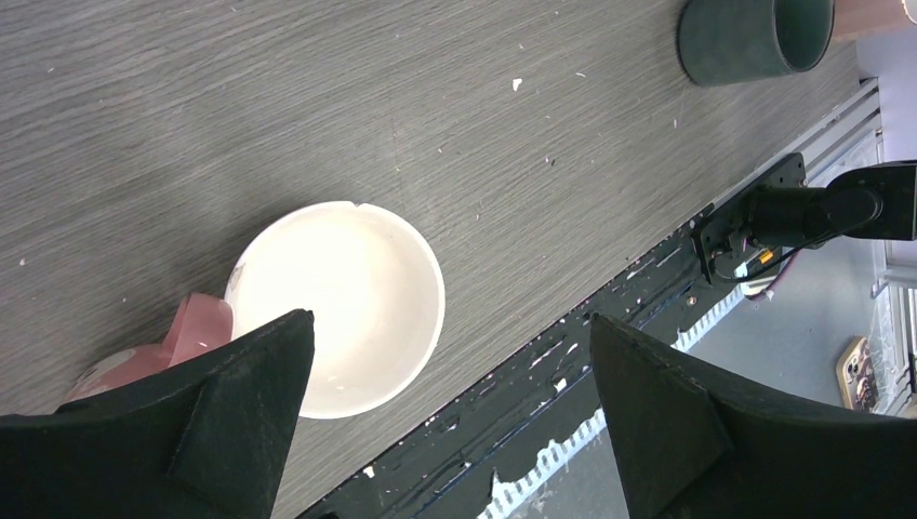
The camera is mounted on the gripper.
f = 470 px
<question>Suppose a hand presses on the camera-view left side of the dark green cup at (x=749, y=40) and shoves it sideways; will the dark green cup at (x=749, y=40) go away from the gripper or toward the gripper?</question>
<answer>away from the gripper</answer>
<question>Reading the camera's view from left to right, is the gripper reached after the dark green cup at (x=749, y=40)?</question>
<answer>no</answer>
